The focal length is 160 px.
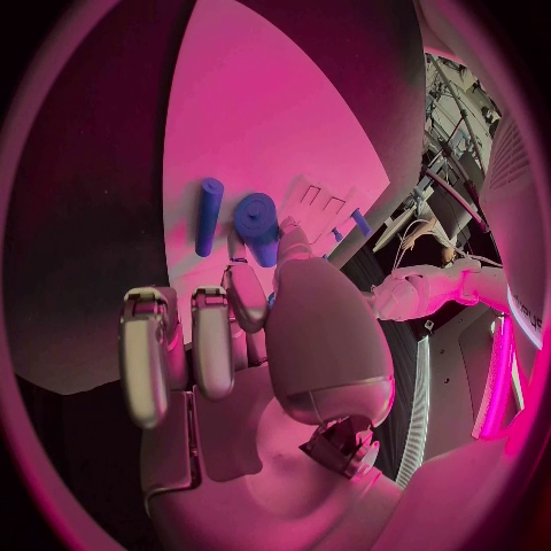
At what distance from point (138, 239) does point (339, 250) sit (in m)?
0.474

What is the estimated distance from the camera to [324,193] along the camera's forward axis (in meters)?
0.140

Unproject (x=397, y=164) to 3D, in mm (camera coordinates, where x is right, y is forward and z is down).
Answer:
(256, 219, -179)

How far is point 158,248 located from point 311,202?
0.141 meters

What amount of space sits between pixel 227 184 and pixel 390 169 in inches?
12.09

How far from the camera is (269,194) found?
0.124 m

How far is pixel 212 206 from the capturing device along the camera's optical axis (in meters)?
0.083

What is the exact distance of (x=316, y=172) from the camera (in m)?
0.134

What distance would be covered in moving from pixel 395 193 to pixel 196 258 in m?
0.524

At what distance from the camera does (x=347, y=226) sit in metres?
0.293

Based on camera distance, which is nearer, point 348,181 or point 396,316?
point 348,181

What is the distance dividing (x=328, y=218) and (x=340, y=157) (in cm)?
6.2

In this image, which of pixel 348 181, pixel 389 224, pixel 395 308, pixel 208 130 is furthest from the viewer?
pixel 389 224

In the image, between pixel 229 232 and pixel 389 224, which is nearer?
pixel 229 232

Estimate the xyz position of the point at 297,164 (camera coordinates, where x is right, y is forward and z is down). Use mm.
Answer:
(22, 115, -74)

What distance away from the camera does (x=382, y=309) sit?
320 millimetres

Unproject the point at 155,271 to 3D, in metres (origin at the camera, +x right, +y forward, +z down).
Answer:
(-0.103, 0.115, -0.003)

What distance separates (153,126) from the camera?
0.048 meters

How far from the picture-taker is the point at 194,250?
0.123m

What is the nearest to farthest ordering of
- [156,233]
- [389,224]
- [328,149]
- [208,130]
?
[208,130], [156,233], [328,149], [389,224]

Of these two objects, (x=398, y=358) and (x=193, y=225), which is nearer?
(x=193, y=225)

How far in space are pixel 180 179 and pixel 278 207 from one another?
0.301 ft

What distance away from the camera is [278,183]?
120 mm
